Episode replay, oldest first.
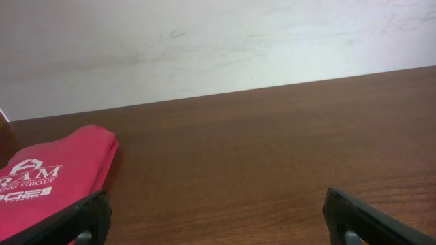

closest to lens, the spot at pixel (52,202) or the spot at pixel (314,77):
the spot at pixel (52,202)
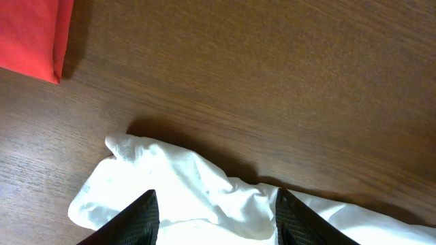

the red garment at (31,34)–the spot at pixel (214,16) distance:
17.2 centimeters
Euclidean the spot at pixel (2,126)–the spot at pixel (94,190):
12.5 centimeters
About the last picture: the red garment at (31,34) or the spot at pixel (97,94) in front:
the red garment at (31,34)
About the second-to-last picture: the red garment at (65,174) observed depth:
33.1 centimeters
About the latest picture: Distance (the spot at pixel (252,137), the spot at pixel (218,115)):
4.9 centimeters
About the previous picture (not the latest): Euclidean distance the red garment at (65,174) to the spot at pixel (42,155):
8.3 centimeters
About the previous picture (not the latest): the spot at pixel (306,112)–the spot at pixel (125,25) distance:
46.8 centimeters
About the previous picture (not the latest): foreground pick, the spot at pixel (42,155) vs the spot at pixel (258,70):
the spot at pixel (42,155)
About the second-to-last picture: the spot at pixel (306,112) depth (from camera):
48.7 centimeters
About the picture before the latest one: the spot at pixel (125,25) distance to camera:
52.7 centimeters
